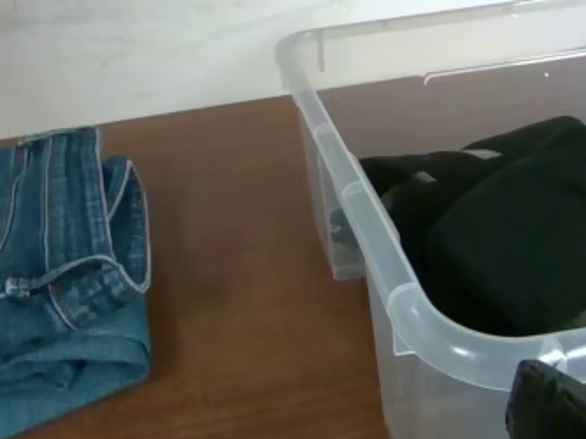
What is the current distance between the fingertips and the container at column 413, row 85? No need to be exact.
Approximately 313 millimetres.
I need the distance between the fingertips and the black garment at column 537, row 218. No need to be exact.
Approximately 226 millimetres.
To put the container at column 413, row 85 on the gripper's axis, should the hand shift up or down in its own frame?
Down.
